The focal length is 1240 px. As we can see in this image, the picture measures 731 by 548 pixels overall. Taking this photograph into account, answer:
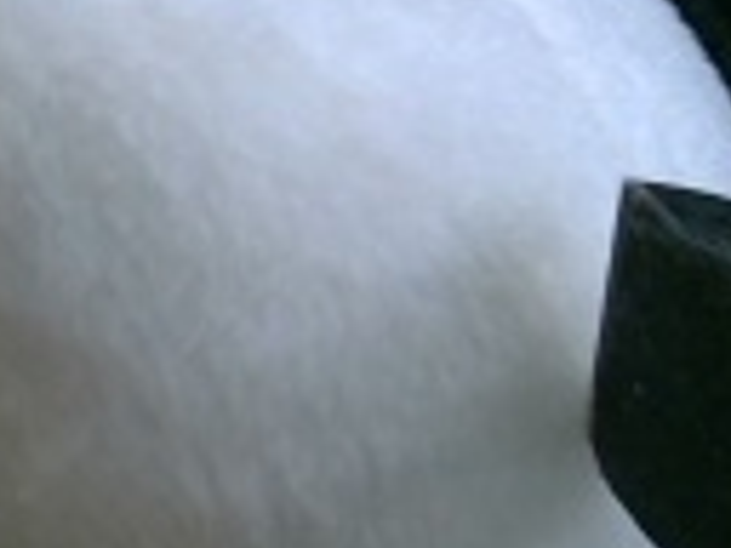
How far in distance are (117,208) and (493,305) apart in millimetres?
35

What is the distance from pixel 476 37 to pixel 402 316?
0.108ft

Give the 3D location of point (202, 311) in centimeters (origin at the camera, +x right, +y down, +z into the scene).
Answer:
(-1.5, 0.3, 11.5)

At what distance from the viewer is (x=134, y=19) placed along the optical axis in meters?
0.116

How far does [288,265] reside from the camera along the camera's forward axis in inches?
4.57

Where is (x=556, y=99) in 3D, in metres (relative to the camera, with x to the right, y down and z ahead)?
(0.017, -0.017, 0.124)

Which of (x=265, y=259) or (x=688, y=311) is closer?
(x=688, y=311)

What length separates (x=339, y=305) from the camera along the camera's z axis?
0.117 metres

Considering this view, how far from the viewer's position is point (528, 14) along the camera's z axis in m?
0.133

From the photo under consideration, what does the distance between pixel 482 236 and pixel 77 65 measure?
0.132 feet

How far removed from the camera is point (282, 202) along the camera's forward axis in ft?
0.381

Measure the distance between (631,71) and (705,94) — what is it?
0.045ft

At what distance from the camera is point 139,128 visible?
11.4 cm

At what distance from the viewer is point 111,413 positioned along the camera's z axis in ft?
0.377

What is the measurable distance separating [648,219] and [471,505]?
2.8 centimetres

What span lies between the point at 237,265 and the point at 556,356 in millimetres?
29

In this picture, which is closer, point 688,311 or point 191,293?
point 688,311

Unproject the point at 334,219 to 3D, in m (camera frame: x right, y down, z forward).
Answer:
(-0.003, -0.005, 0.118)

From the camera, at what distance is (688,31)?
0.150 meters

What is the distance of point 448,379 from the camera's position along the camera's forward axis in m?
0.106

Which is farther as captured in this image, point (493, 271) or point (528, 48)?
point (528, 48)
